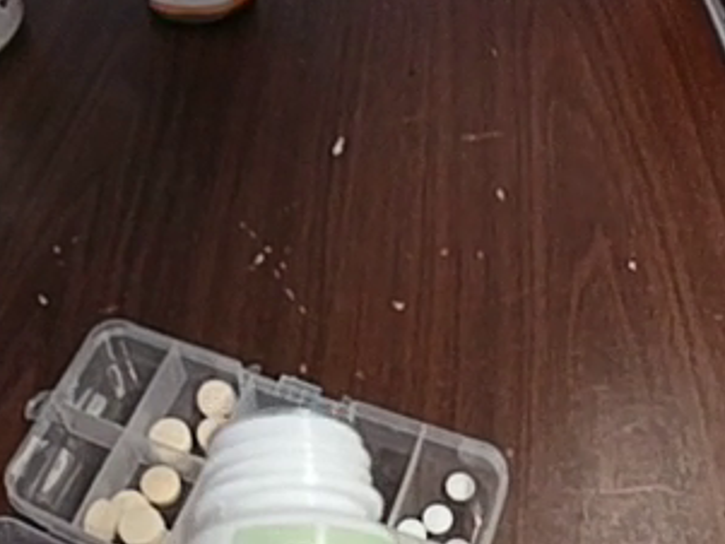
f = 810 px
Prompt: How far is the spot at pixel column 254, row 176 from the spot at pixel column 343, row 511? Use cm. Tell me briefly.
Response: My estimate is 21.5 centimeters.

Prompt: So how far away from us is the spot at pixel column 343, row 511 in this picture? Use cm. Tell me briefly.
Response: I'd estimate 9.6 centimeters.

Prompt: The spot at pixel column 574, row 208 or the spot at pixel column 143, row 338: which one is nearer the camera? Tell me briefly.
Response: The spot at pixel column 143, row 338.

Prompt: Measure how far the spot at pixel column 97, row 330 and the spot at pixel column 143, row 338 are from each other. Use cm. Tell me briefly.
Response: Close to 1.4 centimeters.

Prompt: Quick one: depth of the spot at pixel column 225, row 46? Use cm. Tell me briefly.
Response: Somewhere near 34.7 centimeters.

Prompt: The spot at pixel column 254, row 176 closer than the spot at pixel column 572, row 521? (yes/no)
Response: no

